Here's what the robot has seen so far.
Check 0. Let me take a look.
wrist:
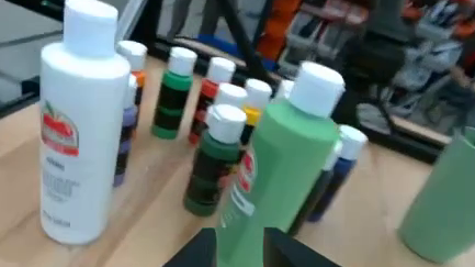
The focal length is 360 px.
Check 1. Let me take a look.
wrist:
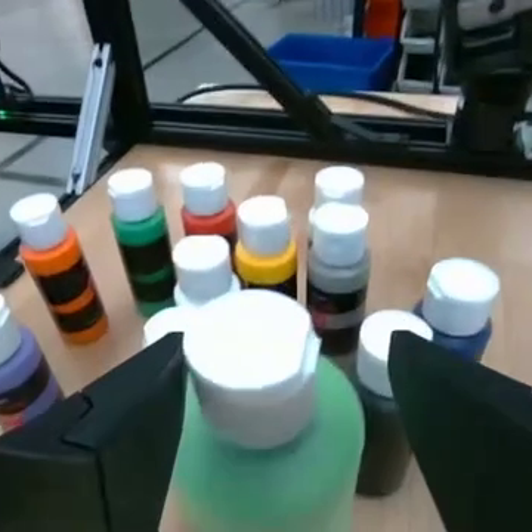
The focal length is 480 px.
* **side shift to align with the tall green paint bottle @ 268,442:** Left 0.5 centimetres
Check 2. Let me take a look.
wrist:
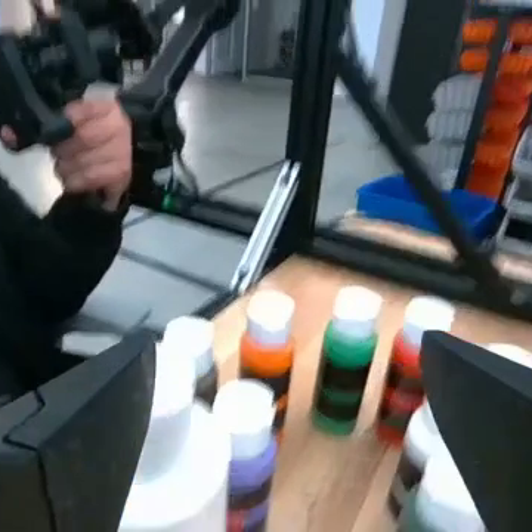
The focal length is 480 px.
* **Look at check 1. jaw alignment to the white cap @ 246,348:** Left 0.9 centimetres, up 0.9 centimetres
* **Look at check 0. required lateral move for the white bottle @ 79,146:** Left
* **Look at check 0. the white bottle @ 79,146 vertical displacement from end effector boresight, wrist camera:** Up 0.2 centimetres
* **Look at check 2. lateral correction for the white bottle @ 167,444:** Left 2.8 centimetres
